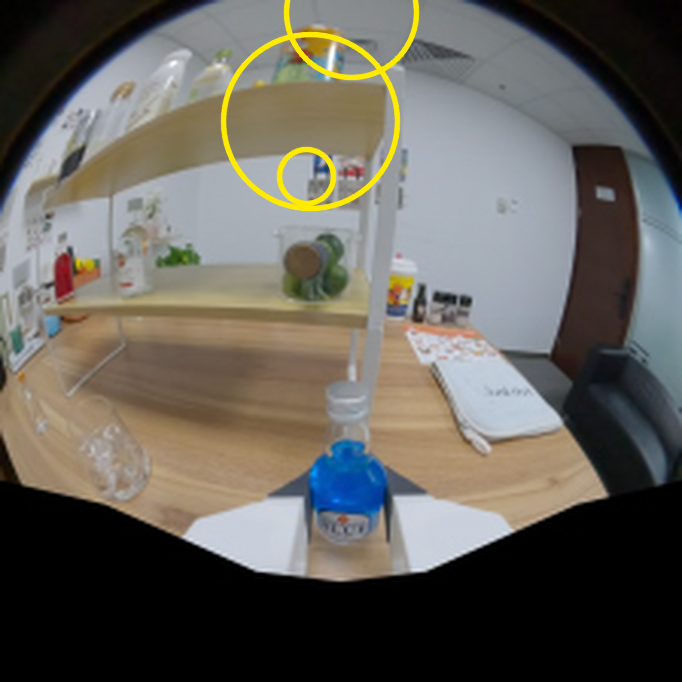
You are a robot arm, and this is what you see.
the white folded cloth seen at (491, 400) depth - 32.9 cm
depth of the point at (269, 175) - 167.5 cm
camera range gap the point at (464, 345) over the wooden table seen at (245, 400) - 22.0 cm
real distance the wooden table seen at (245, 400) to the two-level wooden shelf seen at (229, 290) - 16.8 cm
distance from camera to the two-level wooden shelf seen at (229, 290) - 21.7 cm
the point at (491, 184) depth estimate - 163.2 cm
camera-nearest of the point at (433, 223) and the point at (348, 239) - The point at (348, 239)
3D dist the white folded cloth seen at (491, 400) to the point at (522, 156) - 252.7 cm
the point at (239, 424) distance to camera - 28.8 cm
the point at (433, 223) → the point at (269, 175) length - 131.6 cm
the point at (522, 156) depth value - 146.3 cm
